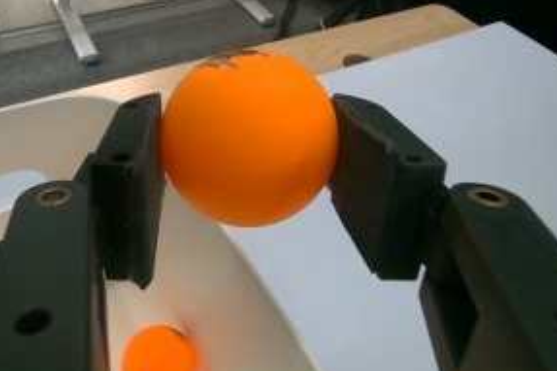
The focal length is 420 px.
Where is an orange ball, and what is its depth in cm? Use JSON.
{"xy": [160, 354], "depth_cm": 23.3}
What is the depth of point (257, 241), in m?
0.318
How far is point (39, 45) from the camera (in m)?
1.587
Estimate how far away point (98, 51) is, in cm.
160.2
